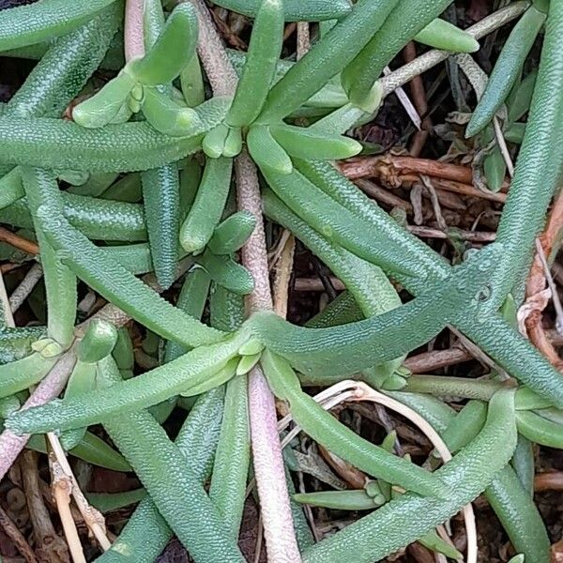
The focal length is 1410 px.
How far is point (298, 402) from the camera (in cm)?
22.5
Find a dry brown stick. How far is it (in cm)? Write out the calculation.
Pixel: (413, 179)
Edge pixels: (342, 166), (505, 196)
Size in pixels = √((505 − 342)² + (196 − 166)²) = 166 px
Real size ≈ 3.1 cm
Distance = focal length × real size / size in pixels = 1410 × 3.1 / 166 = 26.3 cm
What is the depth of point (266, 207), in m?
0.24
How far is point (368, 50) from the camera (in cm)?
22.6
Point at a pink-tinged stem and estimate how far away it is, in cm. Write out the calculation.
Pixel: (257, 235)
Edge pixels: (244, 150), (263, 308)
Size in pixels = √((263 − 244)² + (308 − 150)²) = 159 px
Real size ≈ 2.7 cm
Distance = focal length × real size / size in pixels = 1410 × 2.7 / 159 = 23.9 cm
